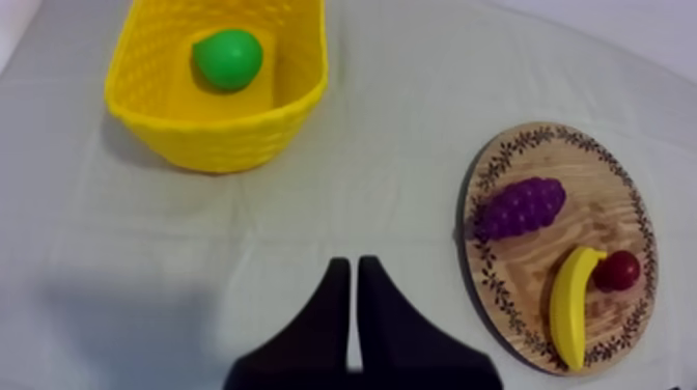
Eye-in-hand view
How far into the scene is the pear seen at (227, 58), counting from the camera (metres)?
0.382
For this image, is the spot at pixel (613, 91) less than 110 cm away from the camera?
Yes
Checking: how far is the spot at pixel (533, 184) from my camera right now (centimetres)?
39.1
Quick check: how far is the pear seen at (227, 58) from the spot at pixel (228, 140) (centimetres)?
12.2
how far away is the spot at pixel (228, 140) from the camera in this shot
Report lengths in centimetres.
31.4
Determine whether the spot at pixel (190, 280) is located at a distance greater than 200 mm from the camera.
Yes
